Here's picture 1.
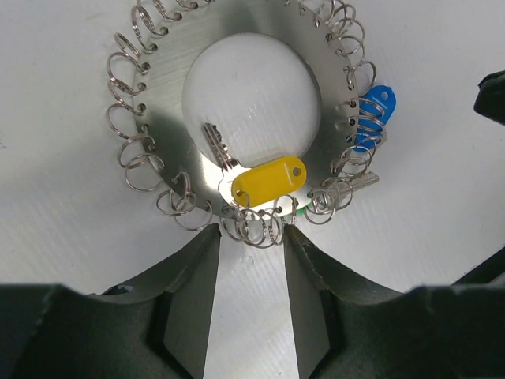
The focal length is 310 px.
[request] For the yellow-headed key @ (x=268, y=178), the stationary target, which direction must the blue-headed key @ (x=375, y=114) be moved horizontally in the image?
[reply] left
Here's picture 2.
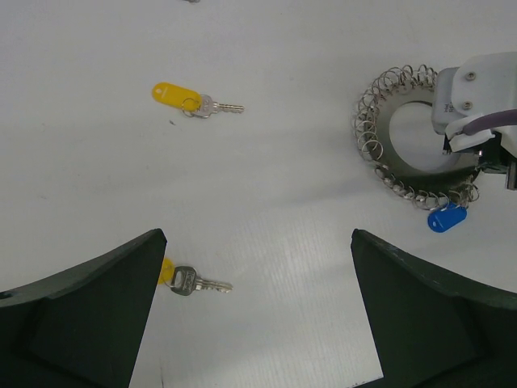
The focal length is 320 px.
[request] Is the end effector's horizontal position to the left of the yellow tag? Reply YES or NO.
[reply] NO
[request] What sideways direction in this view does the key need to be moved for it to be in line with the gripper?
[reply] right
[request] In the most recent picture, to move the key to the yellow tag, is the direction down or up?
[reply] up
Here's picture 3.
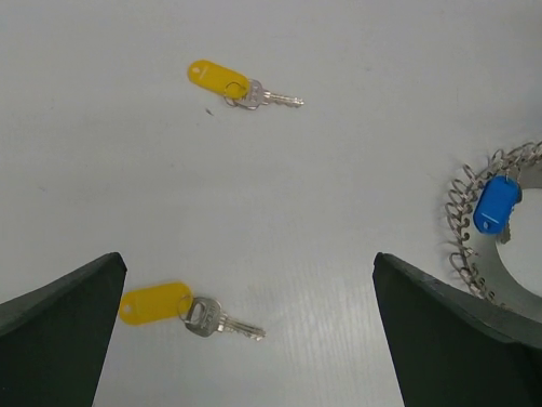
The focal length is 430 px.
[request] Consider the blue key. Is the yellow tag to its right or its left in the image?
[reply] left
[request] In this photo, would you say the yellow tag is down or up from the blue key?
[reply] down
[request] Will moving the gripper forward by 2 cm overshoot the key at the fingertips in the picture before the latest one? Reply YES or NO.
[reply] NO
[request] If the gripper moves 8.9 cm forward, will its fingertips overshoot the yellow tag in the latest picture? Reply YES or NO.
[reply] YES
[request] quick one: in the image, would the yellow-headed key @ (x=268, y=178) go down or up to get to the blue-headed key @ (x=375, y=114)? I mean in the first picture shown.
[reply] up
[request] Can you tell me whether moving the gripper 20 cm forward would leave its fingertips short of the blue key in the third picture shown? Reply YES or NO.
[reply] NO
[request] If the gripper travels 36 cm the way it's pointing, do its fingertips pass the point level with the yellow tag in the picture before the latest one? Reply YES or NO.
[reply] YES
